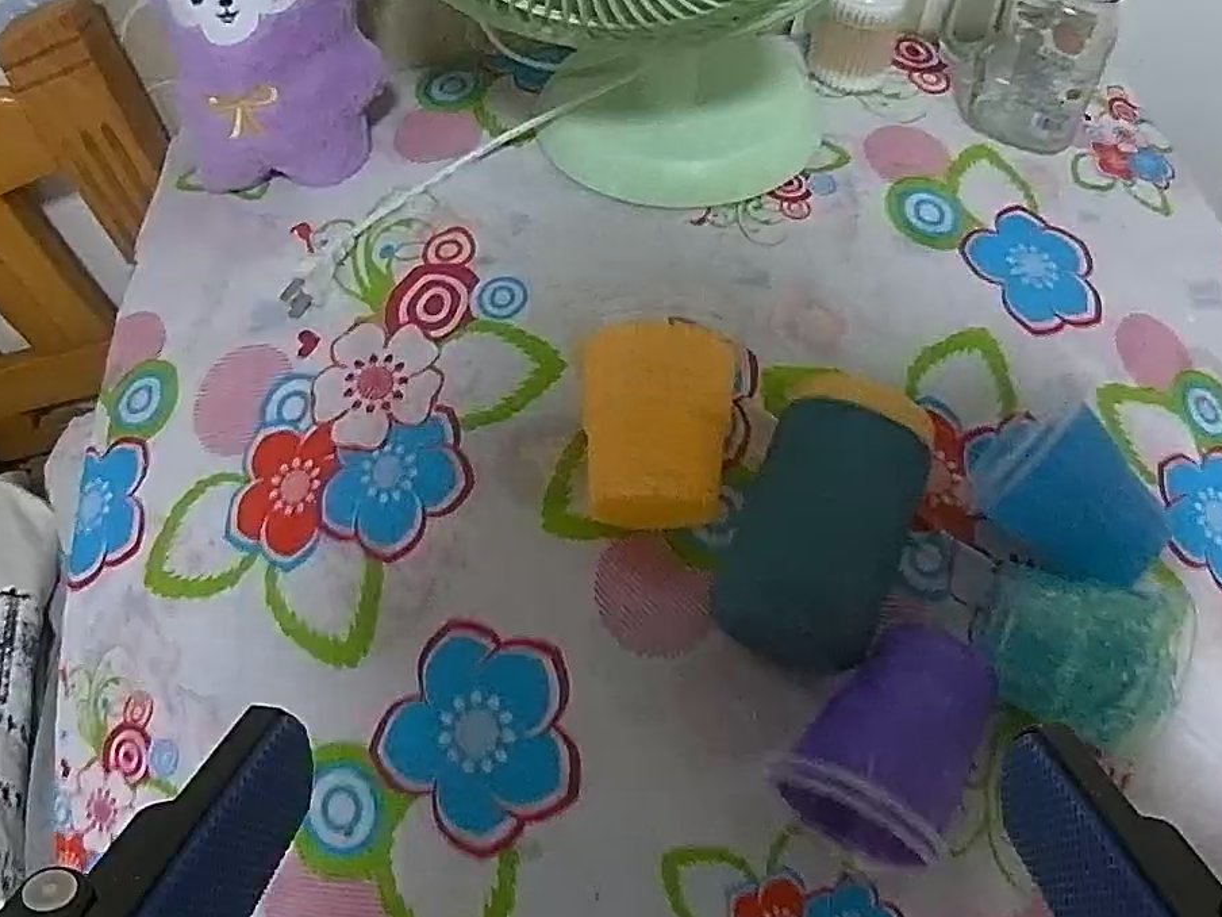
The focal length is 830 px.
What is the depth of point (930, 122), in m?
0.487
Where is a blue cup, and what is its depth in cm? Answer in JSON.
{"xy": [1073, 494], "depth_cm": 30.7}
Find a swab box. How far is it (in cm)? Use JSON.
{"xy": [857, 26], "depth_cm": 45.1}
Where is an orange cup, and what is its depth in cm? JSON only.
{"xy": [653, 425], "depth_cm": 32.8}
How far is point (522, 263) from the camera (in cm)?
43.3
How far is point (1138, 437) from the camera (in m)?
0.383
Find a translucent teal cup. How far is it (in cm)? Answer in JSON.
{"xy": [1088, 656], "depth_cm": 27.5}
